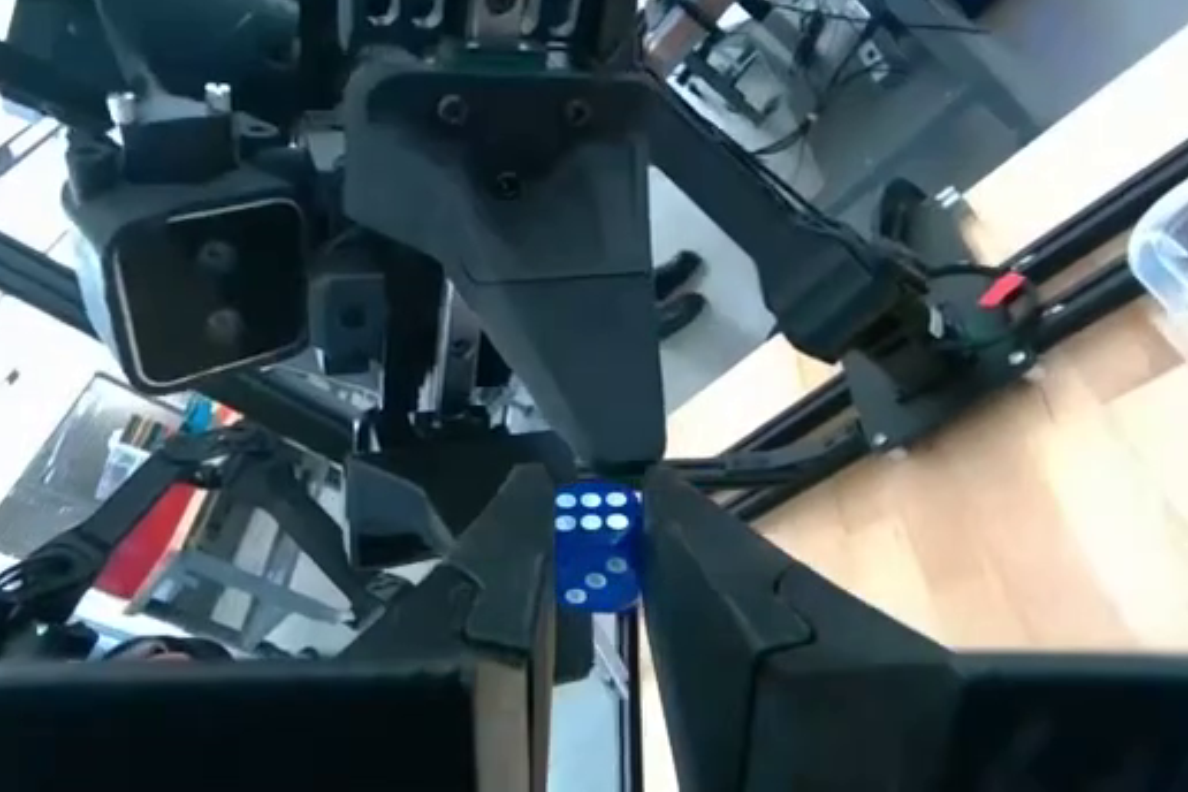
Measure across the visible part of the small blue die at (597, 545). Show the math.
Real size ≈ 1.7 cm
Edge pixels: (597, 482), (597, 611)
Apparent size = 611 - 482 = 129 px
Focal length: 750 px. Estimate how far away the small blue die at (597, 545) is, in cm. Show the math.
Depth = focal length · real size / apparent size = 750 · 1.7 / 129 = 9.9 cm
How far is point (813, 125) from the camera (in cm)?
209.2
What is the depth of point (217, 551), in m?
3.333
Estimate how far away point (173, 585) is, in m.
3.402
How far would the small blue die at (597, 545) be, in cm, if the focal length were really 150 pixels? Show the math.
Depth = focal length · real size / apparent size = 150 · 1.7 / 129 = 2.0 cm
